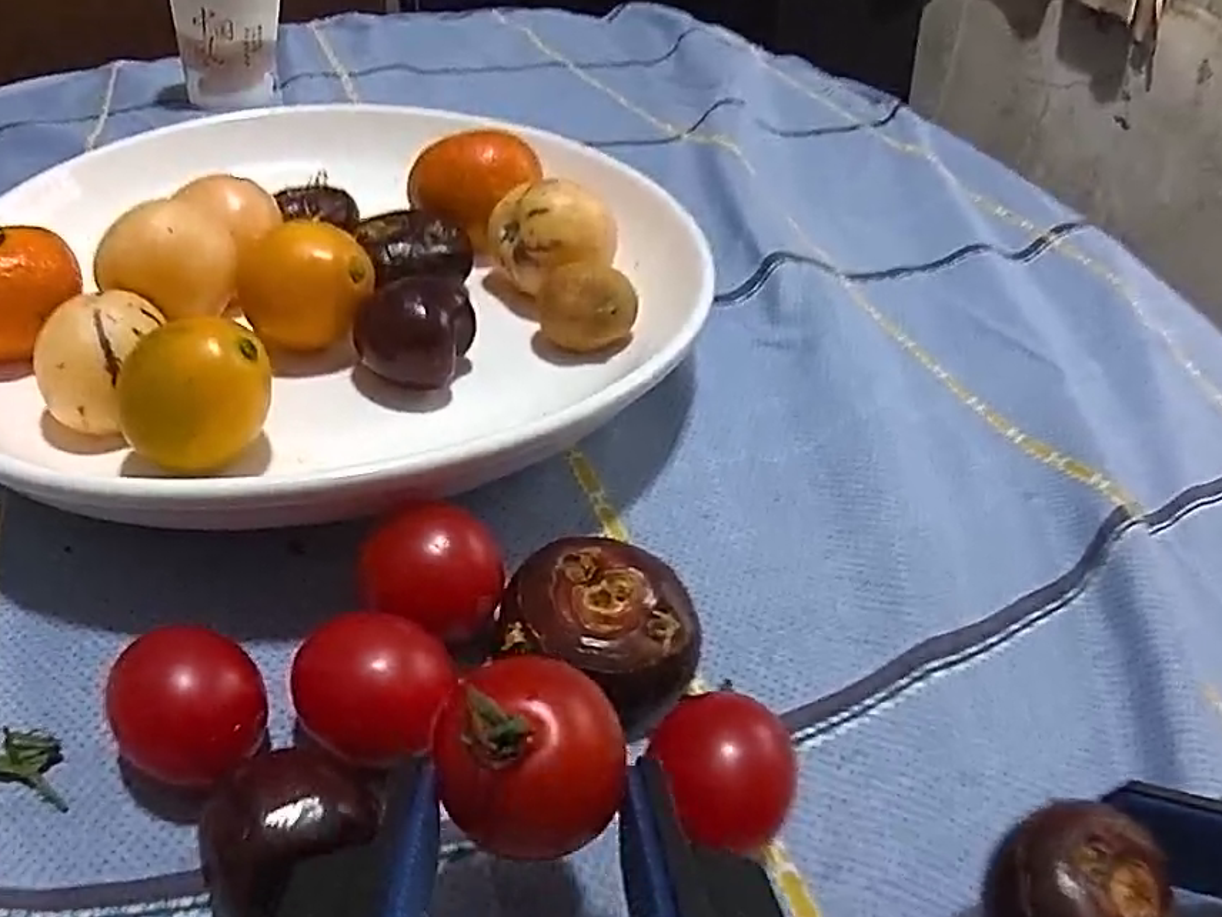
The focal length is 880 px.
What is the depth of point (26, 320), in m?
0.222
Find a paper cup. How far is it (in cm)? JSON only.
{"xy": [224, 6], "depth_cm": 40.0}
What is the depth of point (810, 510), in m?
0.227
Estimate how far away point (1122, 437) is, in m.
0.268
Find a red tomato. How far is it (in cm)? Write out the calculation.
Position in the image: (526, 734)
Edges: (529, 656), (529, 859)
Span in pixels = 859 - 656 = 203 px
Real span ≈ 2.9 cm
Distance from the camera = focal length × real span / span in pixels = 880 × 2.9 / 203 = 12.6 cm
